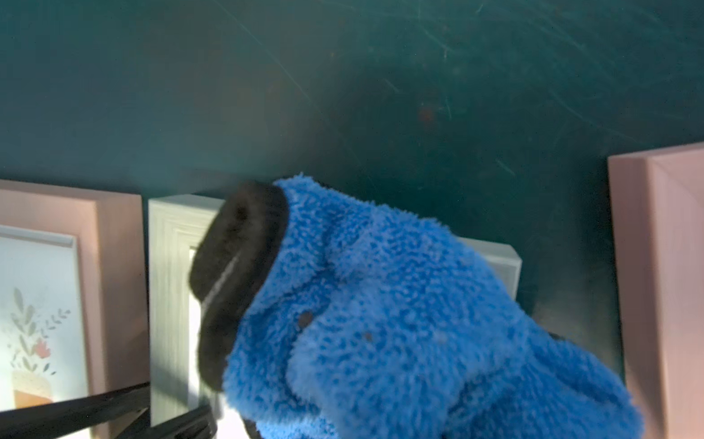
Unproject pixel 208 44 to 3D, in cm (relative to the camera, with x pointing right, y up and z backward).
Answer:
(-6.0, 6.9, -13.6)

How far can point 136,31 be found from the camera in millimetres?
145

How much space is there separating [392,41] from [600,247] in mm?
105

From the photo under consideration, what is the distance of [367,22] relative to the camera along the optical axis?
0.116 metres

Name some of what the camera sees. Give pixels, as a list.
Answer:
- blue cloth (394, 313)

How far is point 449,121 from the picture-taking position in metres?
0.111

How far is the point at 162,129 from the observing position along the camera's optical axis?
147 millimetres

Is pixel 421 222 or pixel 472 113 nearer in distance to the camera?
pixel 421 222

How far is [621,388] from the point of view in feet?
0.227

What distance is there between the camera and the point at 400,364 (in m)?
0.059

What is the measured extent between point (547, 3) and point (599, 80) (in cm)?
3.0

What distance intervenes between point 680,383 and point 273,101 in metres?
0.171

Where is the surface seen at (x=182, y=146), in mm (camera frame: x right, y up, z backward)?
(-76, 31, -145)

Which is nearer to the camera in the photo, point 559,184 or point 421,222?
point 421,222

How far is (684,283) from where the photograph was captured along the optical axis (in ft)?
0.268

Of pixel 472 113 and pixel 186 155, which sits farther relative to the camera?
pixel 186 155

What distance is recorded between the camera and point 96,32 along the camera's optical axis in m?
0.151

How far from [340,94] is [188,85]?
7.1cm
